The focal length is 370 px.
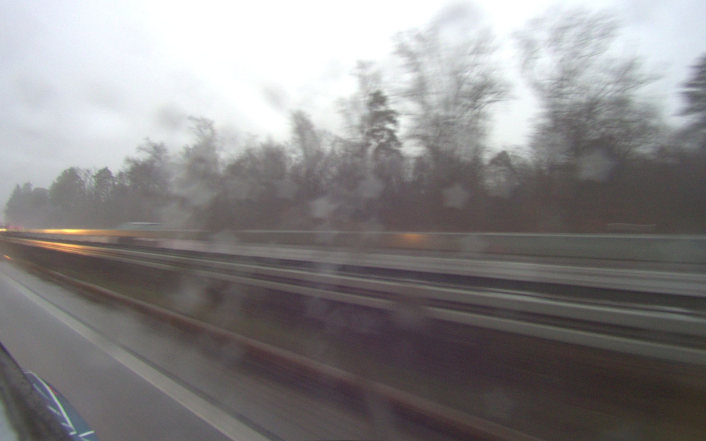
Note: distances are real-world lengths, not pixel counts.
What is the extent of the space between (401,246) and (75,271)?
1082 cm

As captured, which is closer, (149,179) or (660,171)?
(660,171)

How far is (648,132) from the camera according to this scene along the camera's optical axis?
91.9 ft

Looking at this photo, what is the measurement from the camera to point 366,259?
444cm

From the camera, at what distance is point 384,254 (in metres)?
4.16

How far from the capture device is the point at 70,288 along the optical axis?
9.28 meters

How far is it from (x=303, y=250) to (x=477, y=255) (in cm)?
251

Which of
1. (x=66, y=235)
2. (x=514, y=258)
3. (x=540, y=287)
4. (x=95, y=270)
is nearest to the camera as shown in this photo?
(x=514, y=258)

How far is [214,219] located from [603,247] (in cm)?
6439

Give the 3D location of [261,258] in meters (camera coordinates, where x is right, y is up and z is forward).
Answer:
(-1.56, -0.70, 6.65)

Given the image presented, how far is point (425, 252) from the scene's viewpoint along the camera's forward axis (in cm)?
379

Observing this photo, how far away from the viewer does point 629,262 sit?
285 centimetres

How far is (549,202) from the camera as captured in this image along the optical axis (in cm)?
2882

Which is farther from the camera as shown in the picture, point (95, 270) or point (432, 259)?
point (95, 270)

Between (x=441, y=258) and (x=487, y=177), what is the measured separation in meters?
28.1

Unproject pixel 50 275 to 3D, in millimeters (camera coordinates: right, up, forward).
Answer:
(-8626, -1602, 10674)

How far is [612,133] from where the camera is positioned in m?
26.4

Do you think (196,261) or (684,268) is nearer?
(684,268)

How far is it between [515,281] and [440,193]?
34457 mm

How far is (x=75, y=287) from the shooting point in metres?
9.32

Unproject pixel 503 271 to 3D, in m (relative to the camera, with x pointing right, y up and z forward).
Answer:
(1.61, -0.53, 3.78)

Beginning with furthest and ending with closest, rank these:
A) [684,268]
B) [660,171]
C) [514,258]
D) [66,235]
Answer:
[660,171], [66,235], [514,258], [684,268]

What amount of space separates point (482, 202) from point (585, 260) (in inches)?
1117
